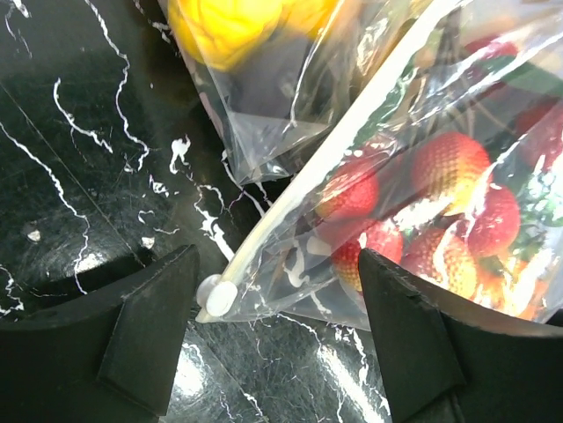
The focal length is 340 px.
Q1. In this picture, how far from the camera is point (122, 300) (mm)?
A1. about 85 mm

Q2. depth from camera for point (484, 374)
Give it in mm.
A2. about 68 mm

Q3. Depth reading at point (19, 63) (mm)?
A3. about 154 mm

